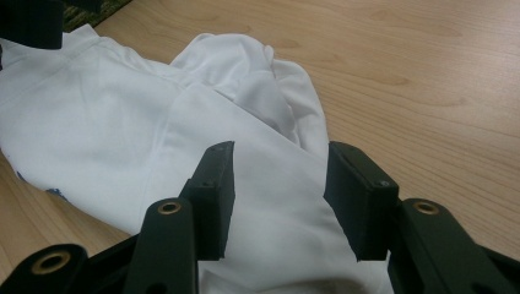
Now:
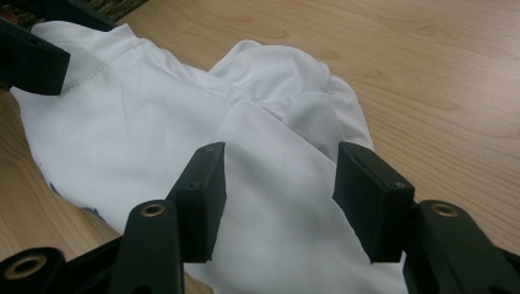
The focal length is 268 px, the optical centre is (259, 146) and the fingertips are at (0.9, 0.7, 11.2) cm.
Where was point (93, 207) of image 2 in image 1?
[56, 188]
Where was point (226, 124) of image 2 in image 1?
[176, 105]
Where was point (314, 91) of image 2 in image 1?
[259, 70]
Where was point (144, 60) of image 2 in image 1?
[104, 55]
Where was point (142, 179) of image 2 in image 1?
[102, 160]
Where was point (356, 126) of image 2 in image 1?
[306, 103]
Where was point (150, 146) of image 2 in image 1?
[106, 128]
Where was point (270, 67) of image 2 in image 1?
[222, 54]
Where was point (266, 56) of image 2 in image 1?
[218, 45]
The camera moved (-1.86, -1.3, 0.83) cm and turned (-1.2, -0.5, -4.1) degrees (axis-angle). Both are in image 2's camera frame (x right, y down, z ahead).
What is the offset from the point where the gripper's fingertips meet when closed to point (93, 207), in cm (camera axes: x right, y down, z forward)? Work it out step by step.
Same point in image 1: (56, 188)
Lens distortion: small
Without the rotation = (56, 188) rotated by (1.2, 0.5, 4.1) degrees = (58, 168)
Parallax in y = 168 - 207 = -39 px
Pixels from centre = 168 - 146 = 22 px
Depth = (focal length × move down - pixels from centre × move ahead) / parallax = (268 × (-1.3) - 22 × 0.83) / (-39) = (-348.4 - 18.26) / (-39) = -366.66 / (-39) = 9.4 cm
Right of the camera = (x - centre x) × depth / focal length = (93 - 259) × 9.4 / 268 = -5.8 cm
Down from the camera = (y - centre y) × depth / focal length = (207 - 146) × 9.4 / 268 = 2.1 cm
Offset = (right, down, depth) - fingertips = (-5.8, 2.1, 9.4) - (0.9, 0.7, 11.2) = (-6.7, 1.4, -1.8) cm
If I closed now, would that point be between the fingertips? no
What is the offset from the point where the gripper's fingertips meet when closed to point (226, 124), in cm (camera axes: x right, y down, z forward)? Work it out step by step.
Same point in image 1: (176, 105)
Lens distortion: small
Without the rotation = (176, 105) rotated by (1.2, 0.5, 4.1) degrees = (182, 94)
Parallax in x = 182 - 226 = -44 px
Pixels from centre = 182 - 259 = -77 px
Depth = (focal length × move right - pixels from centre × move ahead) / parallax = (268 × (-1.86) - (-77) × 0.83) / (-44) = (-498.48 - (-63.91)) / (-44) = -434.57 / (-44) = 9.9 cm
Right of the camera = (x - centre x) × depth / focal length = (226 - 259) × 9.9 / 268 = -1.2 cm
Down from the camera = (y - centre y) × depth / focal length = (124 - 146) × 9.9 / 268 = -0.8 cm
Offset = (right, down, depth) - fingertips = (-1.2, -0.8, 9.9) - (0.9, 0.7, 11.2) = (-2.1, -1.5, -1.3) cm
If I closed now, would that point be between the fingertips? no
